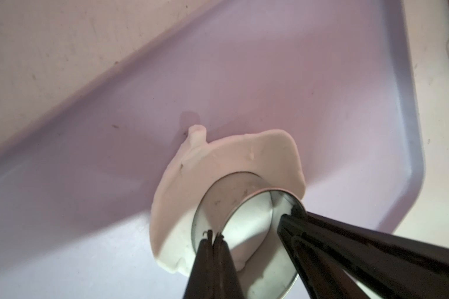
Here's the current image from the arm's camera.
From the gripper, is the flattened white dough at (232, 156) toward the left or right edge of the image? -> Right
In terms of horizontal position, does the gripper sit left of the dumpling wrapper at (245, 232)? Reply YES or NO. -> YES
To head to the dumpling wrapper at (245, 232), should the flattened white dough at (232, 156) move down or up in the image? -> Down
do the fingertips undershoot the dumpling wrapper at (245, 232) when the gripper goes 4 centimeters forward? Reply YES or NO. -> NO
